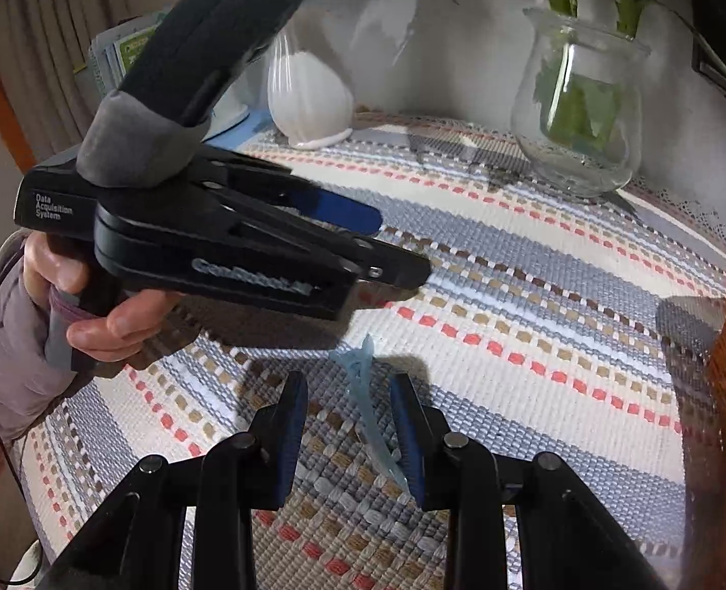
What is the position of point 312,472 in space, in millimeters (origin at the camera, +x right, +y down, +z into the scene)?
(-21, 78, 120)

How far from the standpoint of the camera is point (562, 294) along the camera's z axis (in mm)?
162

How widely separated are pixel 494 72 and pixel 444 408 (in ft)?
1.131

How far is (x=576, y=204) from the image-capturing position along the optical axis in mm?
214

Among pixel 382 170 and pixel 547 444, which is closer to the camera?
pixel 547 444

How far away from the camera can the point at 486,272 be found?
0.595 feet

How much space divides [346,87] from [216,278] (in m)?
0.287

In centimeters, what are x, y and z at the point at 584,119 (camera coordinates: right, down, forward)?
(17.8, -14.1, 17.4)

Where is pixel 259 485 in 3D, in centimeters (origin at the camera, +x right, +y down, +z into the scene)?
(-2.4, 4.6, 6.2)

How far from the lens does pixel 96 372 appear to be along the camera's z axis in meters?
0.164

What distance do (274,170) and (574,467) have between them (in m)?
0.216

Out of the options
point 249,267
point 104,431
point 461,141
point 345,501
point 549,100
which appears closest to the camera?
point 249,267

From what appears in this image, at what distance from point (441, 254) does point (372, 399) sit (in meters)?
0.102

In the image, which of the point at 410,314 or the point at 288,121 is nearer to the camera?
the point at 410,314

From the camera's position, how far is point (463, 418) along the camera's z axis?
5.07 inches

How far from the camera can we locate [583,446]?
0.108 metres

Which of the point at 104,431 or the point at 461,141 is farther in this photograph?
the point at 461,141

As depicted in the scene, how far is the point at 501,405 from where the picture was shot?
129 mm

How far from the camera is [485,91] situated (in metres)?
0.287

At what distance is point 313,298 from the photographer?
9.5 centimetres

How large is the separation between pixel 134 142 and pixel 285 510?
14.8 centimetres

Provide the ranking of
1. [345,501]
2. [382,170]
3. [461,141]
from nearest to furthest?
[345,501], [382,170], [461,141]

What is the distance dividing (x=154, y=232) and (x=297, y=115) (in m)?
0.268
